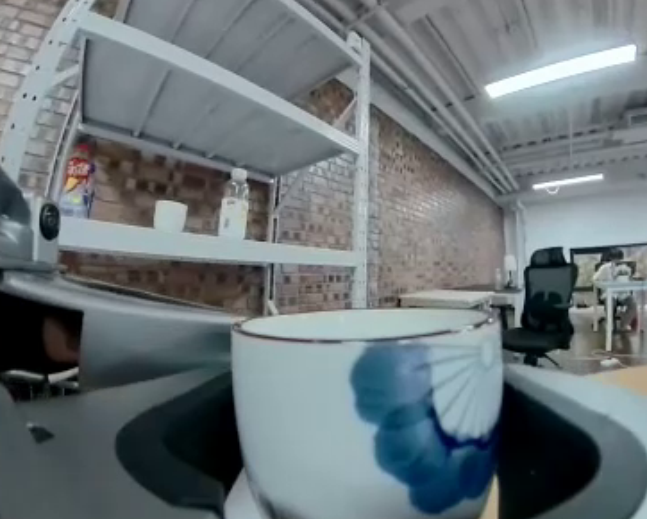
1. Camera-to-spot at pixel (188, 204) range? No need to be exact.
4 feet.
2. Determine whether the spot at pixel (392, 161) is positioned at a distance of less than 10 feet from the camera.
Yes.
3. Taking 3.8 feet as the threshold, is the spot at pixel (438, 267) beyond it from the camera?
Yes.
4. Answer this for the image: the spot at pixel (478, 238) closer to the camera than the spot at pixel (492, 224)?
Yes.
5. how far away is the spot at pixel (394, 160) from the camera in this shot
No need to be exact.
7 feet.
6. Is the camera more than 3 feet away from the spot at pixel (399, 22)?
Yes.
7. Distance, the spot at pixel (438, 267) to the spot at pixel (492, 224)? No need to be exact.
7 feet.
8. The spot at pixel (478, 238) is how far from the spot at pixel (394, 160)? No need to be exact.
7 feet.
